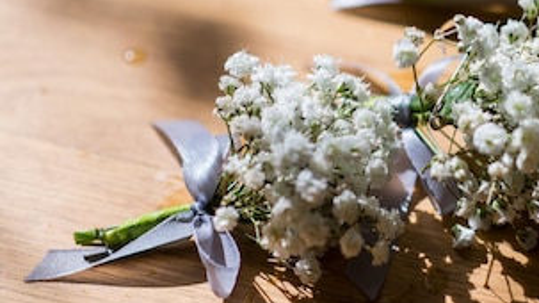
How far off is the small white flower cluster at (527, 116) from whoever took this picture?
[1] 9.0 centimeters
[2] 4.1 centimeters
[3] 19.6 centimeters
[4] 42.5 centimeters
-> 4
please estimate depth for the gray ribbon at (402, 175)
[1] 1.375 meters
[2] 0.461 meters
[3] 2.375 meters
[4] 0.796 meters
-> 2
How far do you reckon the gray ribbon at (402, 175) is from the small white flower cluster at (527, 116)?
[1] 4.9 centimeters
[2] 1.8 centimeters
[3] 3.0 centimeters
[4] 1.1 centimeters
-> 1
